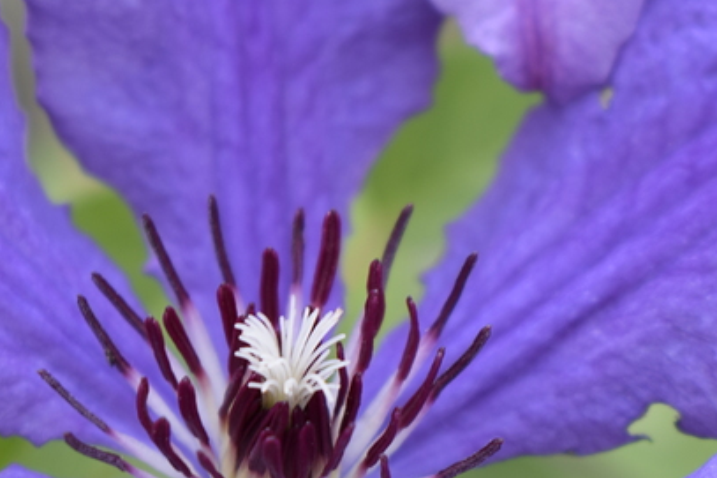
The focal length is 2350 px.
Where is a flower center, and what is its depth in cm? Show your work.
Position in the image: (275, 399)
Edge pixels: (67, 434), (465, 367)
Size in pixels = sqrt((465 - 67)^2 + (434 - 367)^2) = 404 px
Physical size: about 3.2 cm
Depth = focal length * physical size / size in pixels = 2350 * 3.2 / 404 = 18.6 cm
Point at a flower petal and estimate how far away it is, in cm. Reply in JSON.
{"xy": [705, 228], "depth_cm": 18.7}
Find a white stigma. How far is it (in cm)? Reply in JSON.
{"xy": [293, 355], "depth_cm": 18.7}
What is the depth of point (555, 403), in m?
0.191
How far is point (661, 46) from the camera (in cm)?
19.3
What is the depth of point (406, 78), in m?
0.203
